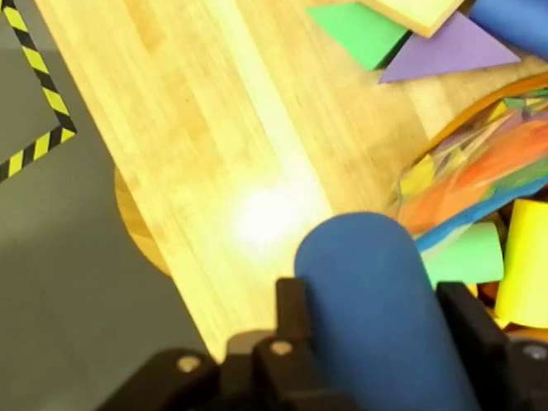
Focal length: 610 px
**If the green block located at 365,32 is towed to the left on screen, is it being pulled toward the blue cylinder located at 519,13? Answer in JSON.**
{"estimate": "no"}

**After turning this image 90 degrees to the left, is the green block located at 365,32 in the bottom or top half? Answer in JSON.**
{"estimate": "top"}

